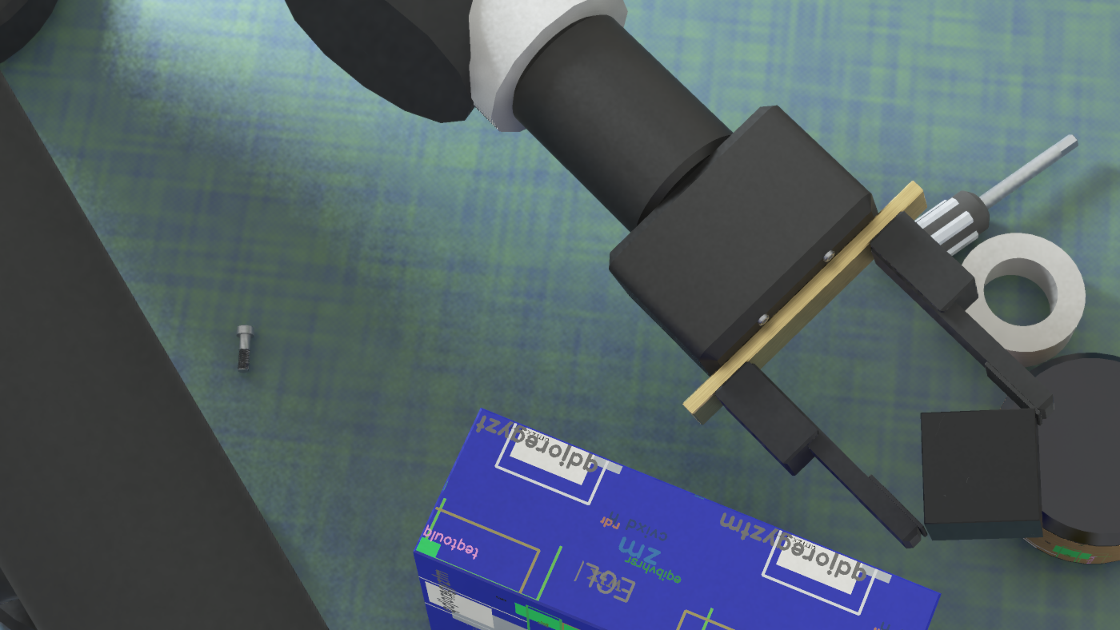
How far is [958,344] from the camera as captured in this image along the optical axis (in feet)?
3.469

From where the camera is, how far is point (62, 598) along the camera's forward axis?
24.21 inches

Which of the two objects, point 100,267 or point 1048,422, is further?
point 1048,422

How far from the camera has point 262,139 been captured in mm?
1098

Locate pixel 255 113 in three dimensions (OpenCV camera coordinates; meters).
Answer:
(-0.139, -0.092, 1.102)

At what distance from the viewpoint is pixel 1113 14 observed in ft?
3.666

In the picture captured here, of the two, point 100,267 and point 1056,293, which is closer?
point 100,267

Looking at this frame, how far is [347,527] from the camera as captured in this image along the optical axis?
40.50 inches

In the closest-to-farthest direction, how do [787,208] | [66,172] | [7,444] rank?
[7,444], [787,208], [66,172]

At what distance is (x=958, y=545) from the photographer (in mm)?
1023

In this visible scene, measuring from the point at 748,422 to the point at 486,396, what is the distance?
7.29 inches

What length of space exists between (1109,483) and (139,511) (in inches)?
20.04

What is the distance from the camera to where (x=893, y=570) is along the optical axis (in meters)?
1.019

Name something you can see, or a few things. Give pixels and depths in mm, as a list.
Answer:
- bolt [244,346]: 1053 mm

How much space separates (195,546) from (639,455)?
44.2cm

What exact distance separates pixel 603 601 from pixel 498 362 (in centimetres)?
26.1

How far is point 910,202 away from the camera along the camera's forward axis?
905mm

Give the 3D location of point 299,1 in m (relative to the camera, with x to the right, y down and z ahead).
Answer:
(-0.105, -0.126, 0.976)
